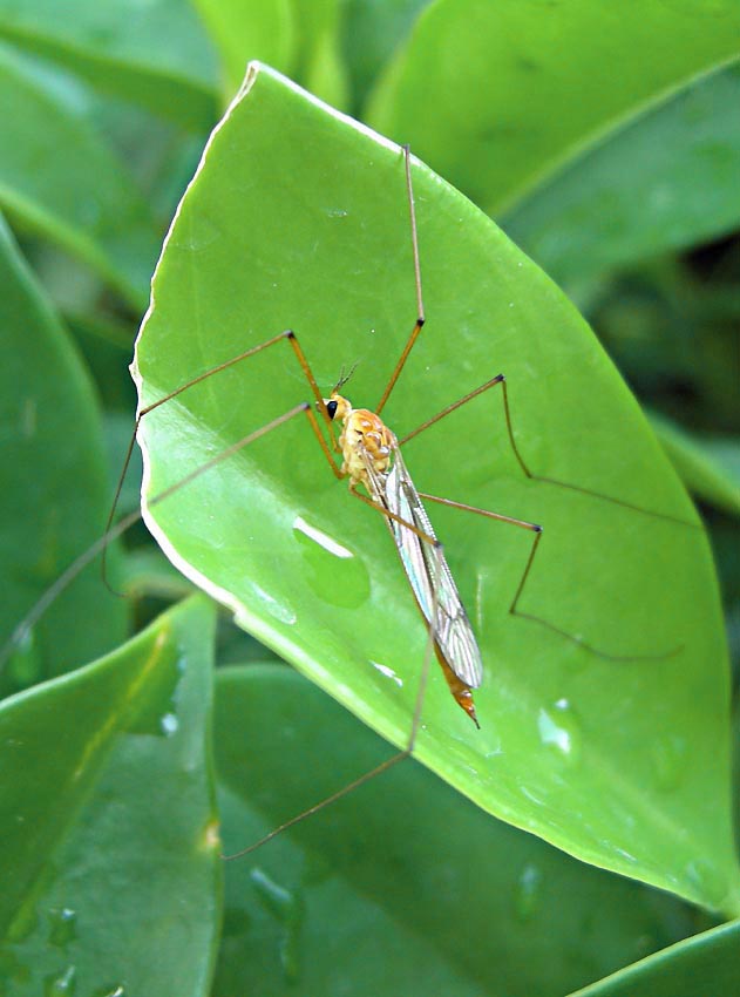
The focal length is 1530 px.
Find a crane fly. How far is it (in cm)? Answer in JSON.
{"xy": [411, 541], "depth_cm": 7.0}
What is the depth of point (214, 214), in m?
0.061
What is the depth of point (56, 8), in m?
0.090
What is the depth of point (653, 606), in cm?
7.1
